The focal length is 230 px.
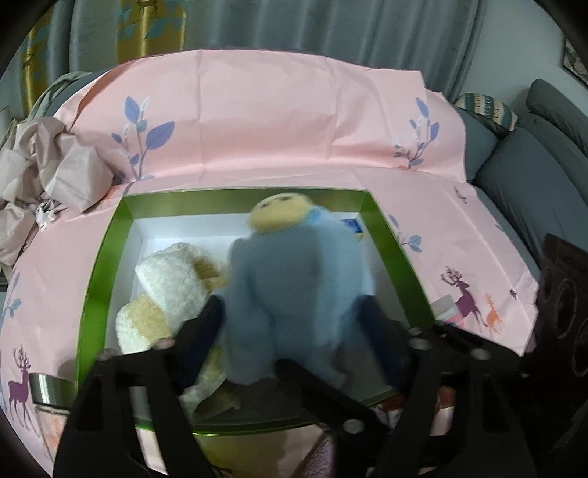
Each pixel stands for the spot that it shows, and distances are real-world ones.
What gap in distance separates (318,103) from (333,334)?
389 mm

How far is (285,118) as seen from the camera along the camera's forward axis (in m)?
0.355

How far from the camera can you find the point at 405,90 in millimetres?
388

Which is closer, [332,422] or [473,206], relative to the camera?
[332,422]

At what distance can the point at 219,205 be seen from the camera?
218mm

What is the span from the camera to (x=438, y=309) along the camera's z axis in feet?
0.554

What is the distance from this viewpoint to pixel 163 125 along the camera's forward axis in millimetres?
286

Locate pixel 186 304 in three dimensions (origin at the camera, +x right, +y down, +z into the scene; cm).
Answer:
(-6.4, 3.8, 12.0)

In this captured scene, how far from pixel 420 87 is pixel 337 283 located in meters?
0.550

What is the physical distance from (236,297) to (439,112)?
2.074ft

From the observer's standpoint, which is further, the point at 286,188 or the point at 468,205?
the point at 468,205

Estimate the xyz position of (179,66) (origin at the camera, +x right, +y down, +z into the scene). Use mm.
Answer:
(-194, -293, 256)

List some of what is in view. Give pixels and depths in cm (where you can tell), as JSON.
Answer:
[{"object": "pink sheet", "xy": [276, 121], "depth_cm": 35.4}, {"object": "metal-lidded jar", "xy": [48, 390]}, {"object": "blue plush toy", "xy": [290, 294], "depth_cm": 10.4}, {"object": "green box", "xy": [99, 279]}]

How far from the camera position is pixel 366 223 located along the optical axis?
25.0 cm

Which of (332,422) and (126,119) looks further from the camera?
(126,119)

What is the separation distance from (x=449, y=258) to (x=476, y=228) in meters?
0.177

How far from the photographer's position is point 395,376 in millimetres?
66

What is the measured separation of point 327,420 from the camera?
0.068 m
